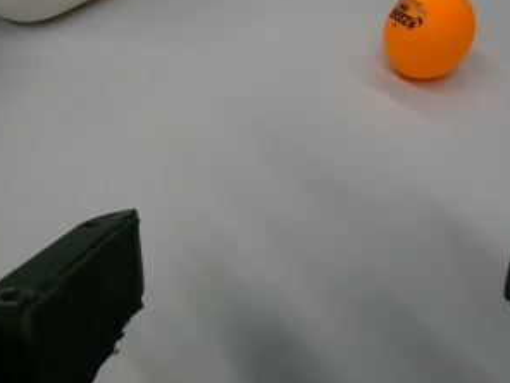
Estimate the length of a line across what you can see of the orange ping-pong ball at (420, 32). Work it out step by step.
Physical size ≈ 3.7 cm
Opposite edges: (385, 32), (474, 32)
Size in pixels = 474 - 385 = 89 px
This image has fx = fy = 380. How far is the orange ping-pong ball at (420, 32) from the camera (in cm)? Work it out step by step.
Distance from the camera = focal length * physical size / size in pixels = 380 * 3.7 / 89 = 15.8 cm
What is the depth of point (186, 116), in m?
0.181
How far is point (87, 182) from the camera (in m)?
0.165
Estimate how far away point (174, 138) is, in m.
0.174
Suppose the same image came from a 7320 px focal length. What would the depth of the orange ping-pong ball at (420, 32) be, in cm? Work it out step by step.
Distance from the camera = focal length * physical size / size in pixels = 7320 * 3.7 / 89 = 304.3 cm
